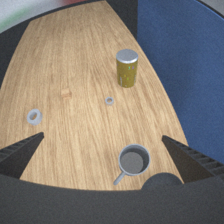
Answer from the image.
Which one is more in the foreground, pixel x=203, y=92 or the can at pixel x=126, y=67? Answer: The can at pixel x=126, y=67, it seems.
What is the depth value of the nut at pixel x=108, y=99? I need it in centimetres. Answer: Estimated at 44.3 centimetres.
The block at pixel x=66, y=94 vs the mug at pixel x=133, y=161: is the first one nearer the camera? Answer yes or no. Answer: no
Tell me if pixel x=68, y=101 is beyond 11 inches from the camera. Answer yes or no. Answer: yes
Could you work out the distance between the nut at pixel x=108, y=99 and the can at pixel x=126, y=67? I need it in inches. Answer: Estimated: 4.8 inches.
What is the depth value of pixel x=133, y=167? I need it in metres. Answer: Pixel x=133, y=167 sits about 0.344 metres away.
